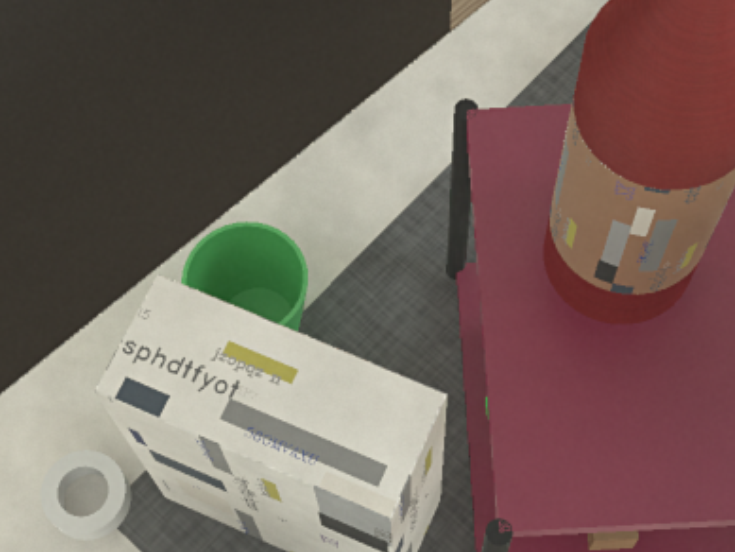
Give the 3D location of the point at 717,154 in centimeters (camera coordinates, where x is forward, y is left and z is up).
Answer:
(53.9, -13.3, 4.6)

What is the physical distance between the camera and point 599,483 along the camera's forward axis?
0.67 metres

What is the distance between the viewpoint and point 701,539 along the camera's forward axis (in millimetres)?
863

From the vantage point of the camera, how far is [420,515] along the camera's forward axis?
0.80m

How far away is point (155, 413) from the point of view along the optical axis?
0.69 m

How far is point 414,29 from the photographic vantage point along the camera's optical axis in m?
1.77

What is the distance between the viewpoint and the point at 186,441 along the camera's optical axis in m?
0.71

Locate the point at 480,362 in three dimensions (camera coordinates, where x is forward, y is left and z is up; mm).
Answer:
(912, -73, -55)

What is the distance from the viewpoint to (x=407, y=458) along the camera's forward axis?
68.0 cm

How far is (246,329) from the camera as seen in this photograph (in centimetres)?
70.9

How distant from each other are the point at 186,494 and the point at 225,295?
0.14 metres

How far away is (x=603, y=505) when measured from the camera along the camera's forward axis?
0.67m

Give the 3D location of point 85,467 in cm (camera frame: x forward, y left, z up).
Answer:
(89.0, 17.7, -12.0)
